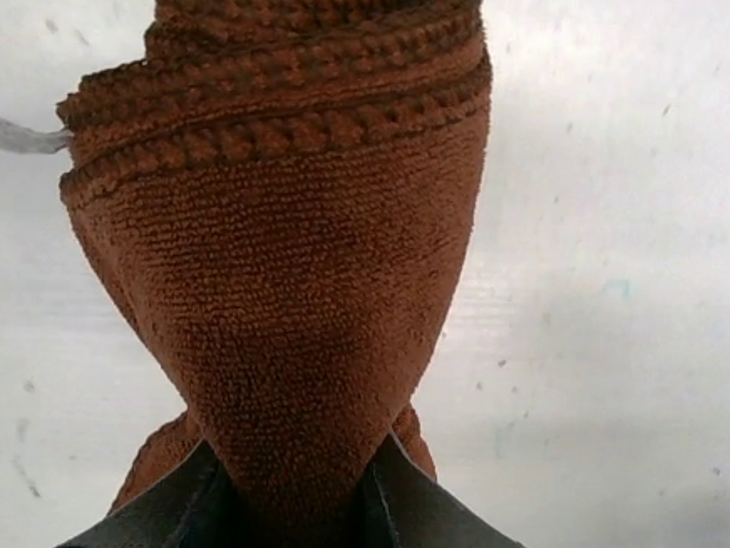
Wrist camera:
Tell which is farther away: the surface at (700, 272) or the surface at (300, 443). The surface at (700, 272)
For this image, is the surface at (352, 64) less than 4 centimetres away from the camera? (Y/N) N
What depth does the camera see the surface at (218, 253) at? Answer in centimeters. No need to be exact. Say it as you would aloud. Nine centimetres
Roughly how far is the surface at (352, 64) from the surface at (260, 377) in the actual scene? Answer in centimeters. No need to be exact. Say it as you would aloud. Five centimetres
